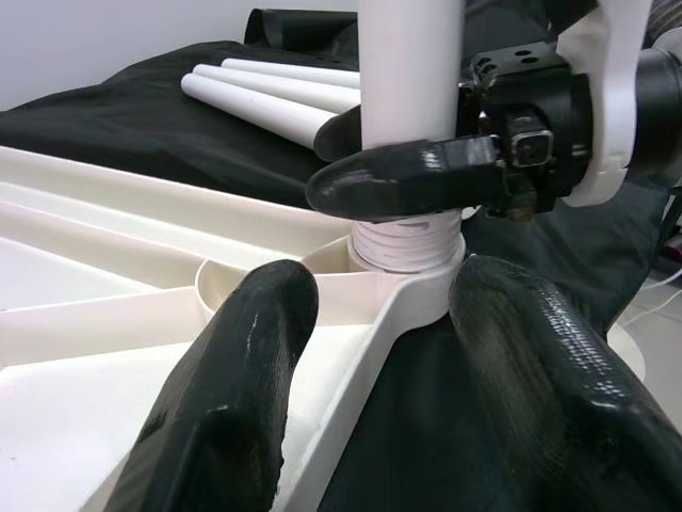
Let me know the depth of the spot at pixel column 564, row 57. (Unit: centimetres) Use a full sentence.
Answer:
From the lens, the spot at pixel column 564, row 57 is about 14.5 centimetres away.
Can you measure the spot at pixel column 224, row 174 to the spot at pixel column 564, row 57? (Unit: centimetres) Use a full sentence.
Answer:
The straight-line distance between the spot at pixel column 224, row 174 and the spot at pixel column 564, row 57 is 23.2 centimetres.
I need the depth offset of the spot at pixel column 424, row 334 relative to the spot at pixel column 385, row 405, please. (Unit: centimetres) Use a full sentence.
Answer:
The front-to-back separation from the spot at pixel column 385, row 405 back to the spot at pixel column 424, row 334 is 3.1 centimetres.
